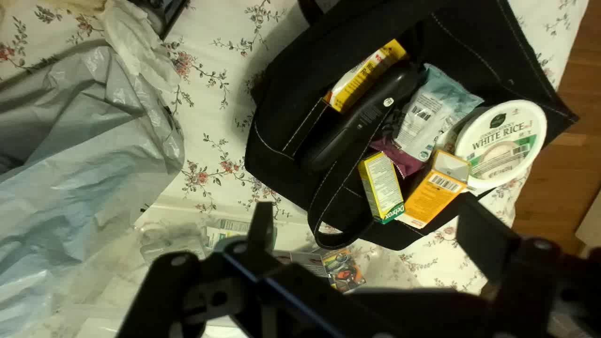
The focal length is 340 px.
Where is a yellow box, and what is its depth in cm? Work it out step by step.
Location: (443, 180)
Edges: (416, 179), (449, 202)
Size in the image = √((449 − 416)² + (202 − 179)²) = 40 px
Physical size ≈ 5.6 cm
Distance from the camera = focal length × physical size / size in the image = 340 × 5.6 / 40 = 47.6 cm
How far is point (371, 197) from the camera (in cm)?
50.4
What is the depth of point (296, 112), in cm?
43.0
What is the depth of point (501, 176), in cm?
51.0
